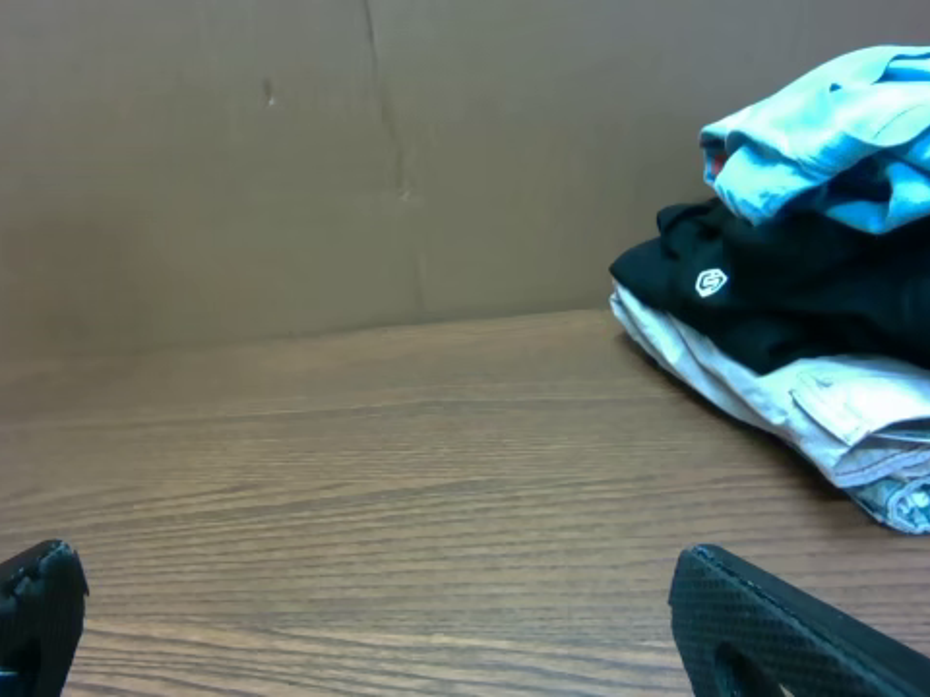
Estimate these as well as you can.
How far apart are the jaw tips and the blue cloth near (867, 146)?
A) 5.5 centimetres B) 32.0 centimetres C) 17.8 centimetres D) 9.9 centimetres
B
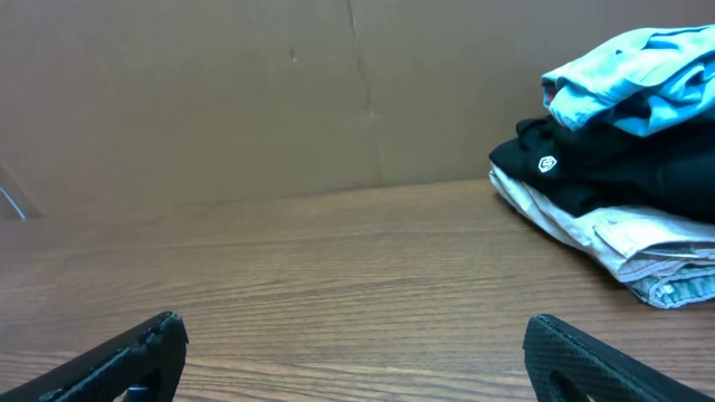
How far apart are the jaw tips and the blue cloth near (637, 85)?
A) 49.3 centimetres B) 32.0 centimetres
B
